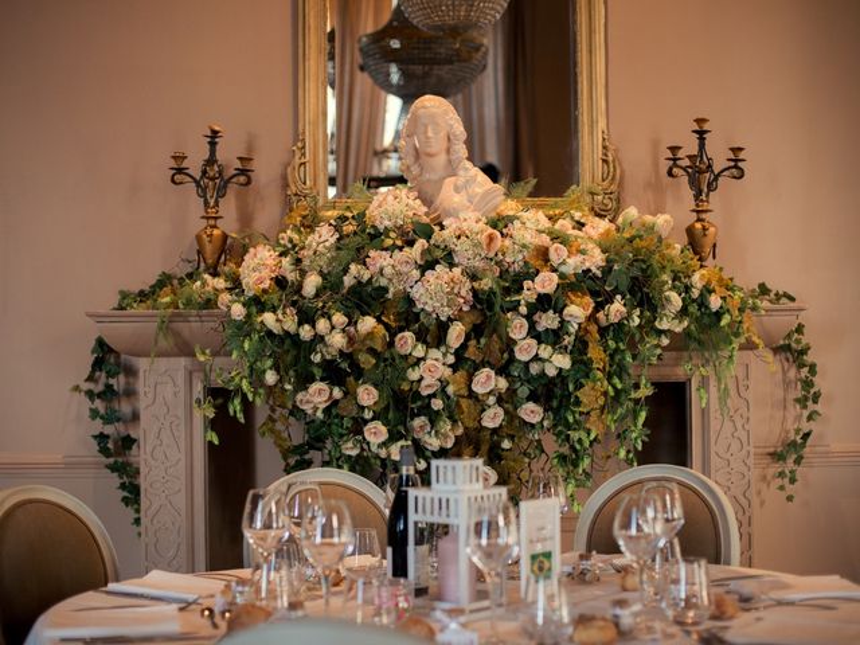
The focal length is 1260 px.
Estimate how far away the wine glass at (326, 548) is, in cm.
215.4
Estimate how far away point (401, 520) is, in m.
2.369
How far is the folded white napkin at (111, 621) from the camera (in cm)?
209.8
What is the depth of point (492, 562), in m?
2.021
